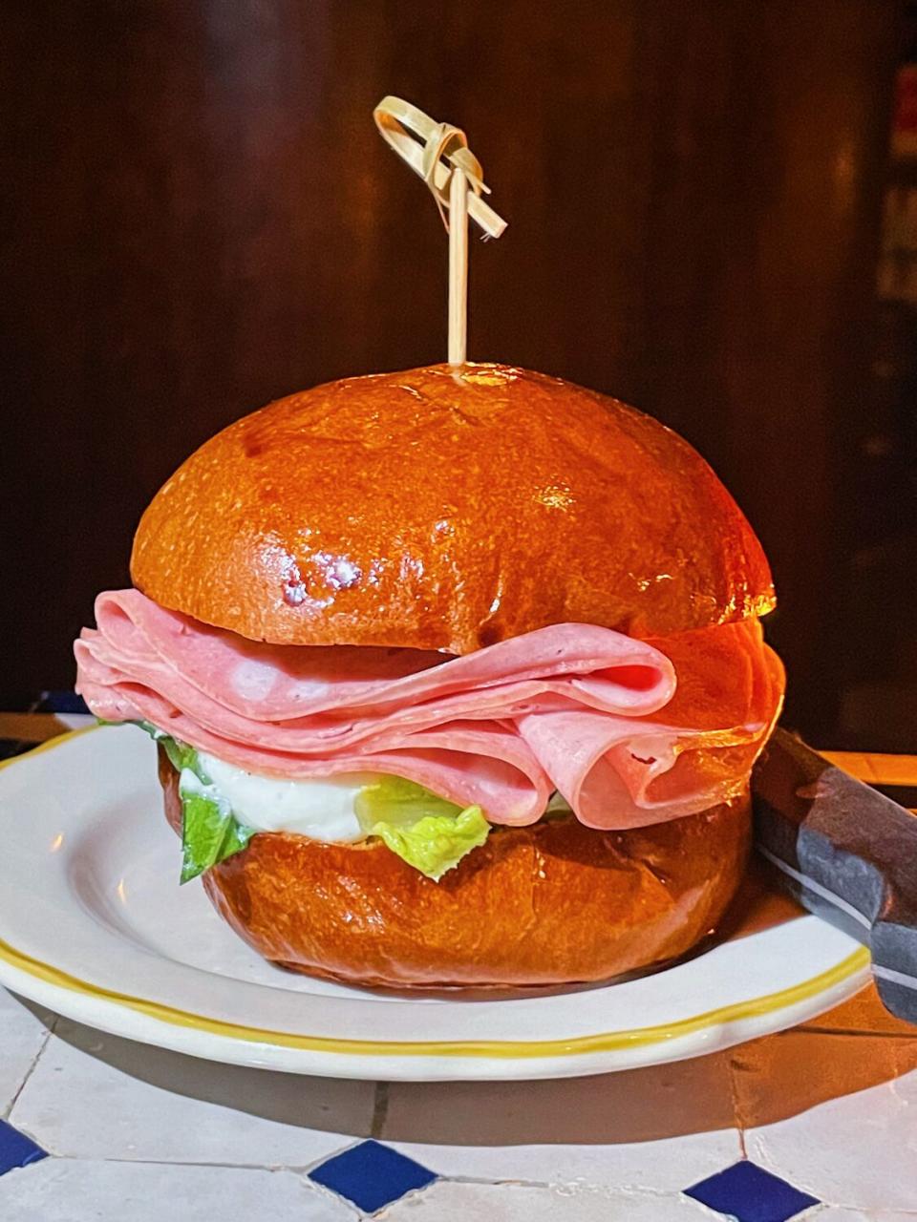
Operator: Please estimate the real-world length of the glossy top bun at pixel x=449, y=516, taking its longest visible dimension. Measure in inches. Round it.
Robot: 4 in, roughly.
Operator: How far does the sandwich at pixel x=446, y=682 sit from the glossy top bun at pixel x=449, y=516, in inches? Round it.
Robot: That's roughly 1 in.
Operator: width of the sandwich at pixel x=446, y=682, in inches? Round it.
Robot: I'd put it at 4 in.
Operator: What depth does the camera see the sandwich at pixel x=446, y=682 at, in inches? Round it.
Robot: Depth: 13 in.
